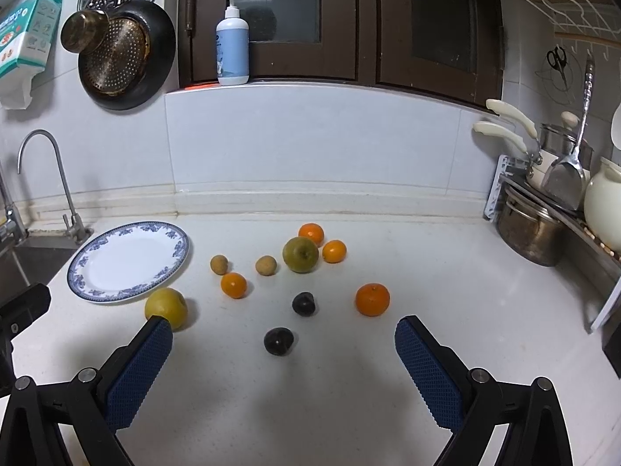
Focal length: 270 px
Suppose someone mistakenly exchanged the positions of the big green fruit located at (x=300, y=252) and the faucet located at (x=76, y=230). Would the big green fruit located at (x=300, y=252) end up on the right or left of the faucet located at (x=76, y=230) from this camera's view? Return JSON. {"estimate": "left"}
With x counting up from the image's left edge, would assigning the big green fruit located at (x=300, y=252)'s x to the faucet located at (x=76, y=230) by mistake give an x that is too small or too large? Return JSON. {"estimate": "too large"}
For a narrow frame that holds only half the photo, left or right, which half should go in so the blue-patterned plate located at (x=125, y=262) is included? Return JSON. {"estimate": "left"}
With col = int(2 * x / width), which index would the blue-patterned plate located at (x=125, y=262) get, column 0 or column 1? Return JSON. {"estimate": "column 0"}
